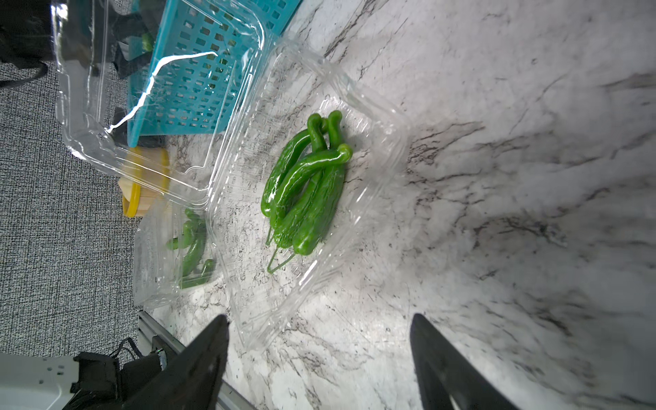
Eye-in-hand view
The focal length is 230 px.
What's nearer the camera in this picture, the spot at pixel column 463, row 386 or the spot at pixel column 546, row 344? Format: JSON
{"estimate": "spot at pixel column 463, row 386"}
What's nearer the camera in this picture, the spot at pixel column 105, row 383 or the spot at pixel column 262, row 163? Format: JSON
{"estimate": "spot at pixel column 262, row 163"}
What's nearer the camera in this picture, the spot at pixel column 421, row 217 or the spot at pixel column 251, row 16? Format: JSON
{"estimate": "spot at pixel column 421, row 217"}
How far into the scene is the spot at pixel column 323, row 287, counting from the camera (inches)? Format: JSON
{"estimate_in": 7.4}
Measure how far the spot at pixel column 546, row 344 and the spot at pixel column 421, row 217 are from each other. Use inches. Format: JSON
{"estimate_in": 2.8}
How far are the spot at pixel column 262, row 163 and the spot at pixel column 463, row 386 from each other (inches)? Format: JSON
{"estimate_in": 9.7}
